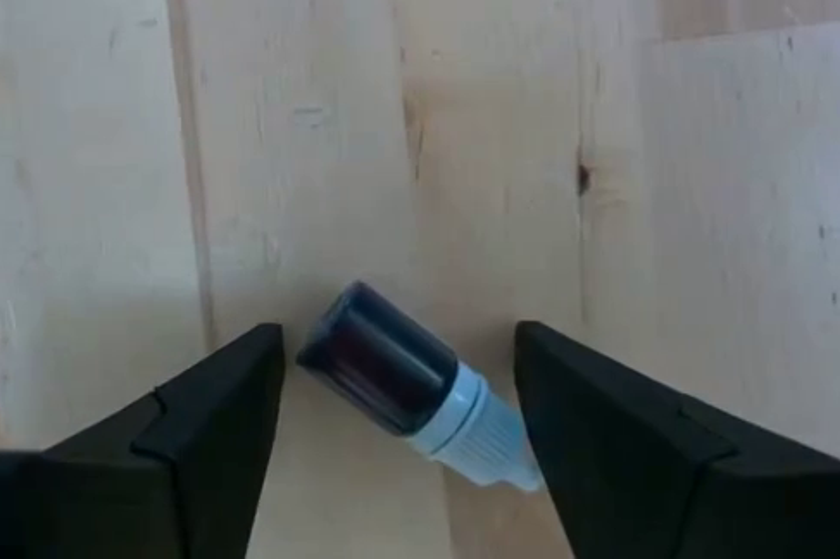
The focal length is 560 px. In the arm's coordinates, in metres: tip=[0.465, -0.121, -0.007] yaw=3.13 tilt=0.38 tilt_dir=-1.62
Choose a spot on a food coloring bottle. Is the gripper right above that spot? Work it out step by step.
Food coloring bottle: at (402, 389)
Going straight down, the gripper lands at: (401, 351)
Gap right in the picture ≈ -0.003 m
Gap up in the picture ≈ -0.003 m
Picture right, in the arm's axes = (cos(yaw), sin(yaw)) = (cos(3.13), sin(3.13)) = (-1.000, 0.012)
Picture up, in the arm's axes = (-sin(yaw), cos(yaw)) = (-0.012, -1.000)
Move = gap right × picture right + gap up × picture up = -0.003 × (-1.000, 0.012) + (-0.003) × (-0.012, -1.000) = (0.003, 0.003) m
Target = tip + move = (0.465, -0.121) + (0.003, 0.003) = (0.468, -0.118) m
Distance to move = √(0.003² + 0.003²) = 0.004 m
Lined up (within 0.02 m)? 0.004 < 0.02, so yes
